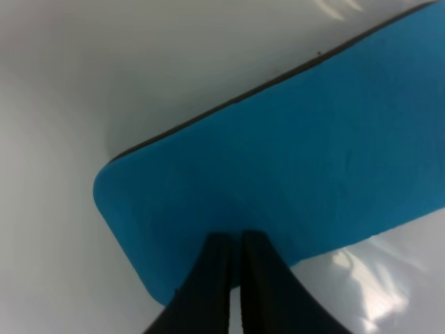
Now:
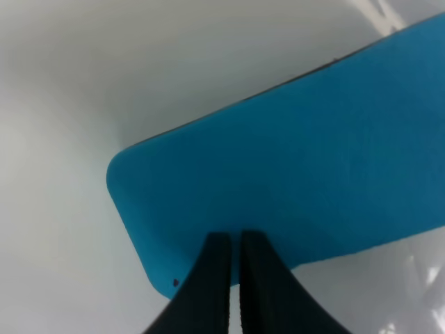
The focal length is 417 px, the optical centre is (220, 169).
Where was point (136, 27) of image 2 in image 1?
out of view
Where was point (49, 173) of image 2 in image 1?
out of view
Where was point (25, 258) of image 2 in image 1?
out of view
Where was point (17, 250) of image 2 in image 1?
out of view
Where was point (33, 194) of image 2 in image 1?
out of view
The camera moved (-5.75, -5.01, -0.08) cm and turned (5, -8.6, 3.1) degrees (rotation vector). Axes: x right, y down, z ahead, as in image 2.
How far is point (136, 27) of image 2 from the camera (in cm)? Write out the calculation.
Match in image 1: out of view, so can't triangulate
Depth by eye ~ 15.2 cm
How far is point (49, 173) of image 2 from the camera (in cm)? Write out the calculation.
Match in image 1: out of view, so can't triangulate
Depth by eye ~ 17.0 cm
